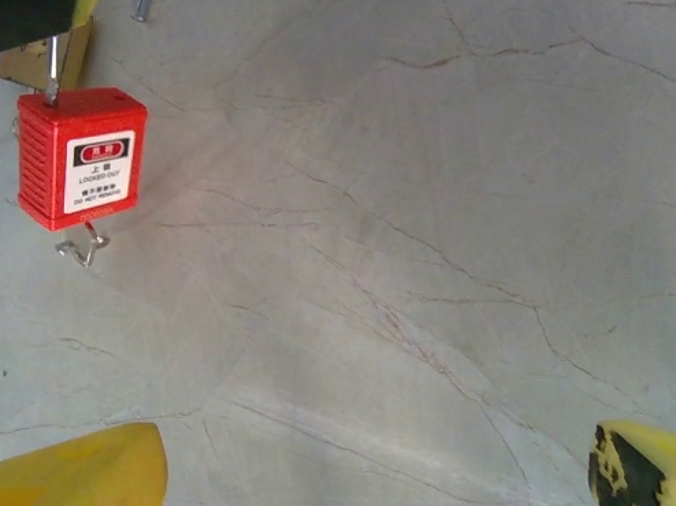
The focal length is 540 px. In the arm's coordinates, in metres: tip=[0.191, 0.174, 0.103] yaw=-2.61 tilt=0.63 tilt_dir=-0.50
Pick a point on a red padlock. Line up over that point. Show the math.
Red padlock: pixel (80, 142)
Where the gripper would land: (472, 372)
Offset right in the image ~ -0.125 m
Offset up in the image ~ 0.080 m
Image right, in the arm's axes = (cos(yaw), sin(yaw)) = (cos(-2.61), sin(-2.61)) = (-0.862, -0.507)
Image up, in the arm's axes = (-sin(yaw), cos(yaw)) = (0.507, -0.862)
Move = offset right * image right + offset up * image up = -0.125 * (-0.862, -0.507) + 0.080 * (0.507, -0.862) = (0.148, -0.006) m
Goal = tip + move = (0.191, 0.174) + (0.148, -0.006) = (0.339, 0.168) m
Length of the move = sqrt(0.148**2 + (-0.006)**2) = 0.148 m
Lined up to begin with (within 0.02 m)? 0.148 >= 0.02, so no
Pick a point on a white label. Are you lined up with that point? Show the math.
White label: pixel (101, 157)
Where the gripper would land: (472, 372)
Offset right in the image ~ -0.127 m
Offset up in the image ~ 0.077 m
Image right, in the arm's axes = (cos(yaw), sin(yaw)) = (cos(-2.61), sin(-2.61)) = (-0.862, -0.507)
Image up, in the arm's axes = (-sin(yaw), cos(yaw)) = (0.507, -0.862)
Move = offset right * image right + offset up * image up = -0.127 * (-0.862, -0.507) + 0.077 * (0.507, -0.862) = (0.149, -0.002) m
Goal = tip + move = (0.191, 0.174) + (0.149, -0.002) = (0.340, 0.172) m
Length of the move = sqrt(0.149**2 + (-0.002)**2) = 0.149 m
Lined up (within 0.02 m)? 0.149 >= 0.02, so no
